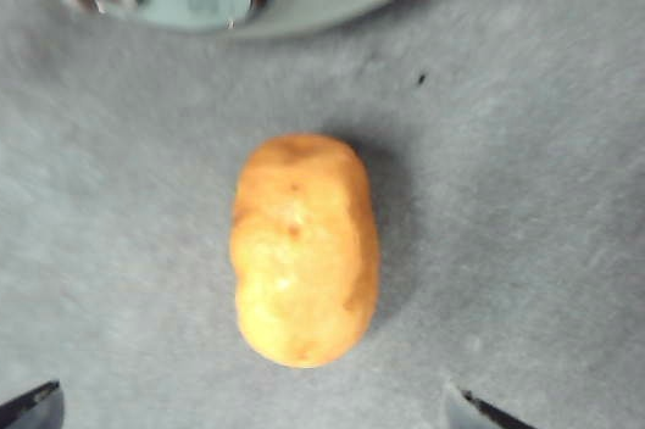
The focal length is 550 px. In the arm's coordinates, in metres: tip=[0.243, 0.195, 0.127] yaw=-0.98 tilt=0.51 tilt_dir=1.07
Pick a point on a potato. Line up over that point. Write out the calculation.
Potato: at (304, 249)
Going straight down, the gripper lands at: (327, 368)
Error right in the picture: about 0.000 m
Error up in the picture: about 0.046 m
Picture right, in the arm's axes = (cos(yaw), sin(yaw)) = (cos(-0.98), sin(-0.98)) = (0.557, -0.830)
Picture up, in the arm's axes = (-sin(yaw), cos(yaw)) = (0.830, 0.557)
Move = error right * picture right + error up * picture up = 0.000 * (0.557, -0.830) + 0.046 * (0.830, 0.557) = (0.038, 0.026) m
New position = tip + move = (0.243, 0.195) + (0.038, 0.026) = (0.281, 0.221) m
Length of the move = sqrt(0.038^2 + 0.026^2) = 0.046 m
Lined up before the move (within 0.02 m)? 0.046 >= 0.02, so no
